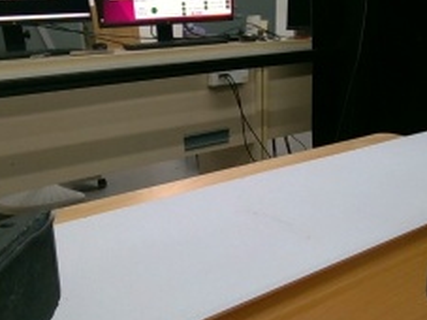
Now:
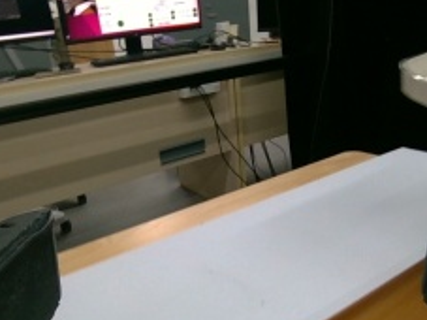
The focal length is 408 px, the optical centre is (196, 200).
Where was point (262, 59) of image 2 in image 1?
[292, 50]
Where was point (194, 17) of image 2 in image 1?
[226, 9]
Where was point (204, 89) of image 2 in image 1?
[233, 78]
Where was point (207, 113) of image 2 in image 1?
[235, 103]
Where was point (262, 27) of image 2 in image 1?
[291, 25]
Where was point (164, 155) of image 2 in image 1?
[188, 141]
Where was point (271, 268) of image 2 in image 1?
[313, 213]
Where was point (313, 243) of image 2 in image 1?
[352, 196]
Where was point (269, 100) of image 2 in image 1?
[295, 96]
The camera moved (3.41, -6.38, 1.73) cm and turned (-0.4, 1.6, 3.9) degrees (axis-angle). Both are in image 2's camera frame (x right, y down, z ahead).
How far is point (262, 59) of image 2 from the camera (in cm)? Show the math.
In image 1: (292, 50)
Lens distortion: small
With the camera's turn undone = (292, 50) rotated by (0.4, -1.6, -3.9) degrees = (270, 42)
Shift in y = 42 - 59 = -17 px
Pixels from centre = 42 - 200 = -158 px
Depth = (focal length · move down - pixels from centre · move ahead) / shift = (408 · (-6.38) - (-158) · 1.73) / (-17) = (-2603.04 - (-273.34)) / (-17) = -2329.7 / (-17) = 137.0 cm
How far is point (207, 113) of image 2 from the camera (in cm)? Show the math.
In image 1: (235, 103)
Lens distortion: small
With the camera's turn undone = (235, 103) rotated by (0.4, -1.6, -3.9) degrees = (217, 98)
Shift in y = 98 - 113 = -15 px
Pixels from centre = 98 - 200 = -102 px
Depth = (focal length · move down - pixels from centre · move ahead) / shift = (408 · (-6.38) - (-102) · 1.73) / (-15) = (-2603.04 - (-176.46)) / (-15) = -2426.58 / (-15) = 161.8 cm
